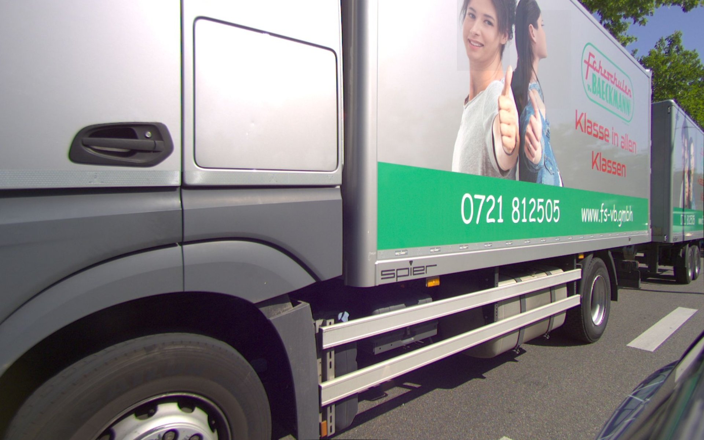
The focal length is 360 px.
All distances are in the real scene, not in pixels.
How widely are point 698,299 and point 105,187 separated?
939 centimetres

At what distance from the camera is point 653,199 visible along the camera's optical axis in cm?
582

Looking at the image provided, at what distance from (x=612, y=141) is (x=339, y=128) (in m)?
4.62

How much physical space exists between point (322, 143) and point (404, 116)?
2.39ft

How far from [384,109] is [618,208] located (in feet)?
13.9

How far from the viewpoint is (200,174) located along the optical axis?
152cm

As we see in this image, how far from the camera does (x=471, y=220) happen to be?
2626 millimetres

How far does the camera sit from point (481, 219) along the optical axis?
268 cm

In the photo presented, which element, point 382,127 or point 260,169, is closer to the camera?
point 260,169

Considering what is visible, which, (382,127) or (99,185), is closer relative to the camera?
(99,185)

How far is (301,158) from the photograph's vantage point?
6.41ft

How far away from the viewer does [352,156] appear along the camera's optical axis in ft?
6.94

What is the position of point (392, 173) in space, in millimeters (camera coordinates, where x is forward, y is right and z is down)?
(1897, 238, -214)

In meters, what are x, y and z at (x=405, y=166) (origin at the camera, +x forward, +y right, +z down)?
(2.03, 0.33, -0.27)

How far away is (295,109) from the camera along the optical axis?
4.95 ft

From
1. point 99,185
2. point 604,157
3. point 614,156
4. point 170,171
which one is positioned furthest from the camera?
point 614,156

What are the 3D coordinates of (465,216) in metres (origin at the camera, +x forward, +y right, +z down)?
(2.56, 0.83, 0.00)

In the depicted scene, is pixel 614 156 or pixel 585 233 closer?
pixel 585 233

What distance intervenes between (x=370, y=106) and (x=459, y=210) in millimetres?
989

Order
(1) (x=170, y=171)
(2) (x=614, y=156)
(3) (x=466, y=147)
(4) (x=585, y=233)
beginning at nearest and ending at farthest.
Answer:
1. (1) (x=170, y=171)
2. (3) (x=466, y=147)
3. (4) (x=585, y=233)
4. (2) (x=614, y=156)

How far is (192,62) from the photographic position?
4.31ft

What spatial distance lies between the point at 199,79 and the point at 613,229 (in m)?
4.94

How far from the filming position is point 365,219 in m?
1.85
